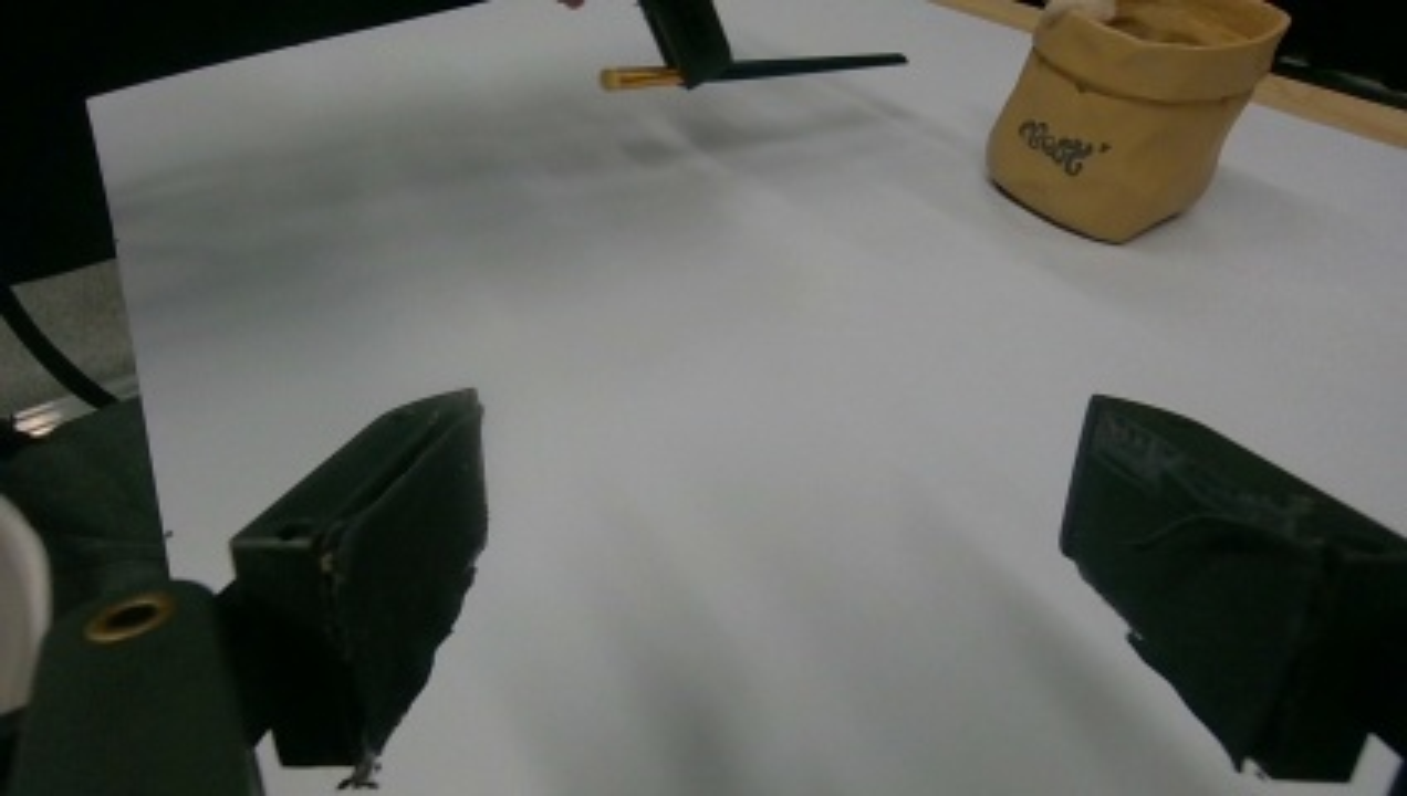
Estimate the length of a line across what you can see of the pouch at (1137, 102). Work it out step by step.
Physical span ≈ 7.7 cm
Endpoints: (1028, 57), (1224, 139)
Span in pixels = √((1224 - 1028)² + (139 - 57)²) = 212 px
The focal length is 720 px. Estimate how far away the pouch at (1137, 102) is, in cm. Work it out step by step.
Depth = focal length × physical span / span in pixels = 720 × 7.7 / 212 = 26.2 cm
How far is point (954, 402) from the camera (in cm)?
23.1
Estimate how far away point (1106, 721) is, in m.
0.16
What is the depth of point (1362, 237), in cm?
28.0
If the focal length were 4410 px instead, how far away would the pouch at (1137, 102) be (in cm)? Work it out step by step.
Depth = focal length × physical span / span in pixels = 4410 × 7.7 / 212 = 160.2 cm
